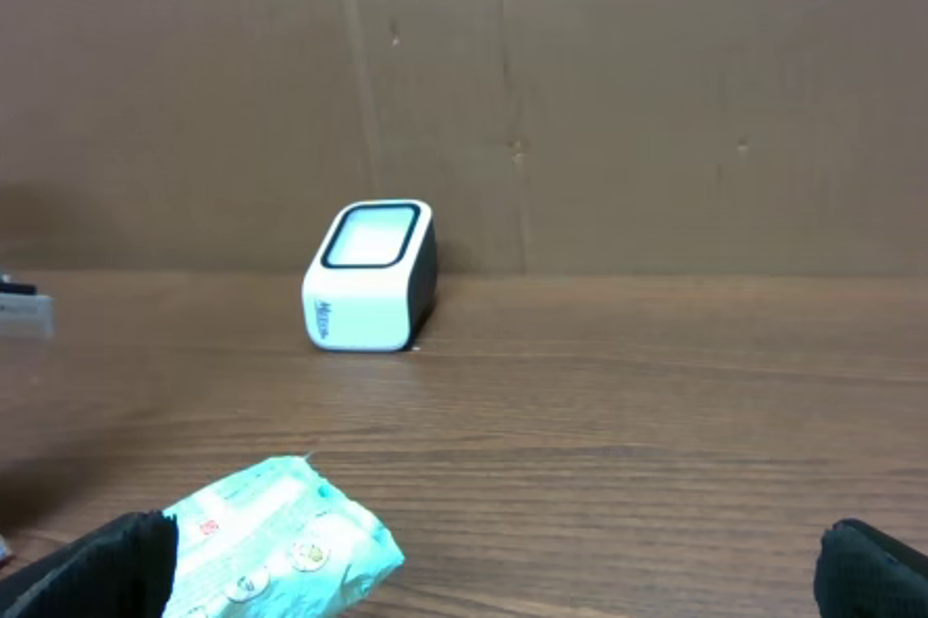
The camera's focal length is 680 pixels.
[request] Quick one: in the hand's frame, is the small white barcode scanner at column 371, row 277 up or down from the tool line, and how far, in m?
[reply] Move 0.128 m down.
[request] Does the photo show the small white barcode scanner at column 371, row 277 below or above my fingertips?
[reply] The small white barcode scanner at column 371, row 277 appears above the fingertips in the photo.
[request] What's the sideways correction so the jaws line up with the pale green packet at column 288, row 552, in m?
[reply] From here, 0.069 m left.
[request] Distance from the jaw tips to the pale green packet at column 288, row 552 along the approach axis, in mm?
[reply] 95 mm more.
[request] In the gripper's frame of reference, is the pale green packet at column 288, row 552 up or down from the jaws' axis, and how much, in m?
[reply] Shift 0.095 m down.
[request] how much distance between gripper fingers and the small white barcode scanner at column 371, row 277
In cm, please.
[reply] 44.1 cm, roughly.
